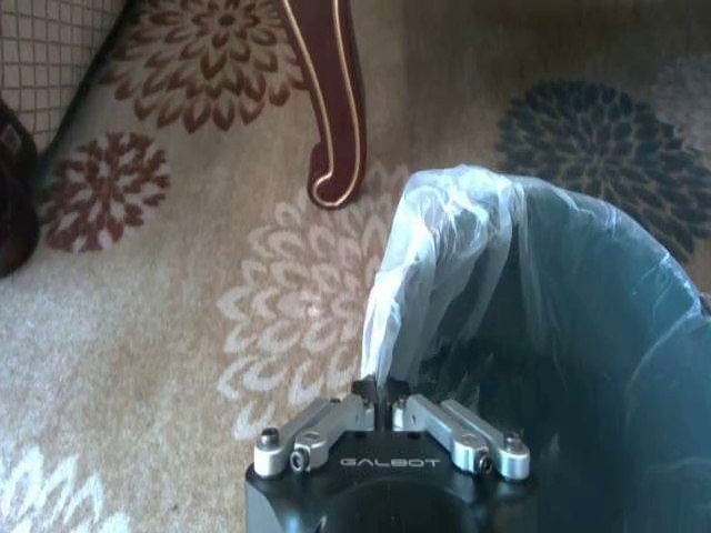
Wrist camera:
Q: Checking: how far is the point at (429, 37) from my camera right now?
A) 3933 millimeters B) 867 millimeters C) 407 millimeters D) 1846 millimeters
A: B
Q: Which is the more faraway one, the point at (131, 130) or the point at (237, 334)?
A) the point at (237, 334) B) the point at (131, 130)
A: B
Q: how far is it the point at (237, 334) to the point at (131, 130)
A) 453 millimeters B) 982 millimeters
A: A
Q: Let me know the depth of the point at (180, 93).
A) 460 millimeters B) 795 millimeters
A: B
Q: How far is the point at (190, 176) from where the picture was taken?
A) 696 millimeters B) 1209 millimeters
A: A
